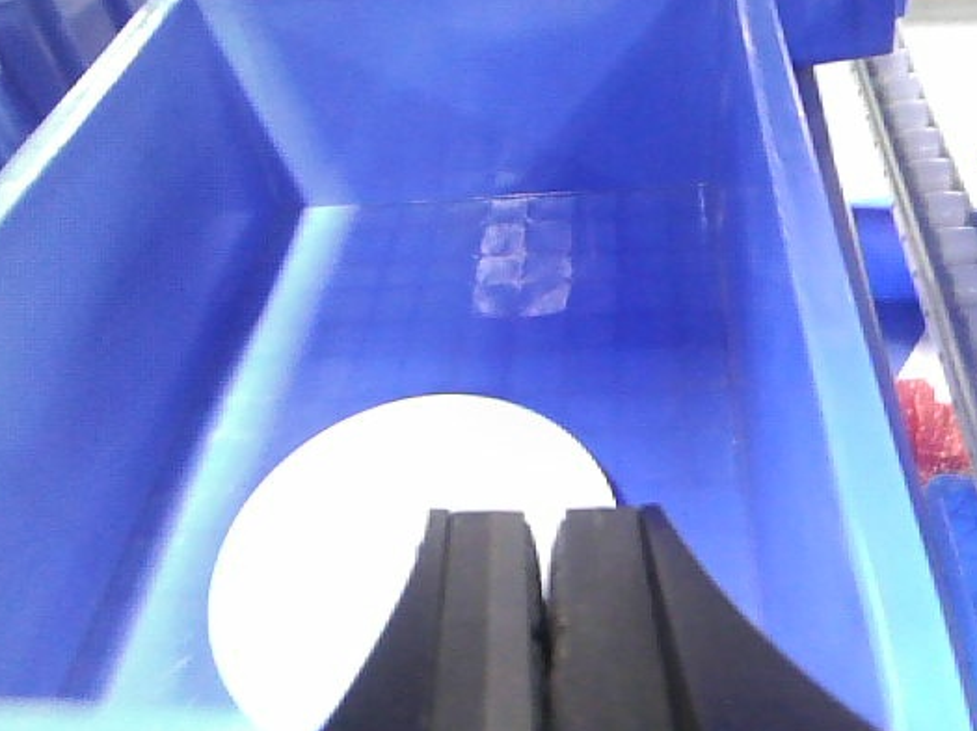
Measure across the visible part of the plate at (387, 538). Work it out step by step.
Real size ≈ 17.6 cm
Edges: (212, 653), (558, 428)
Size in the image = √((558 - 212)² + (653 - 428)²) = 413 px
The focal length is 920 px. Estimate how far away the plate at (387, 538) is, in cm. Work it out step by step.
Distance = focal length × real size / size in the image = 920 × 17.6 / 413 = 39.2 cm
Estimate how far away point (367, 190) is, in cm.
65.4
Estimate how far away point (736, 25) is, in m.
0.487
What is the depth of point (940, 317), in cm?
56.9
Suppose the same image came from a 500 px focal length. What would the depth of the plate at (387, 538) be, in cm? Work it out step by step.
Distance = focal length × real size / size in the image = 500 × 17.6 / 413 = 21.3 cm
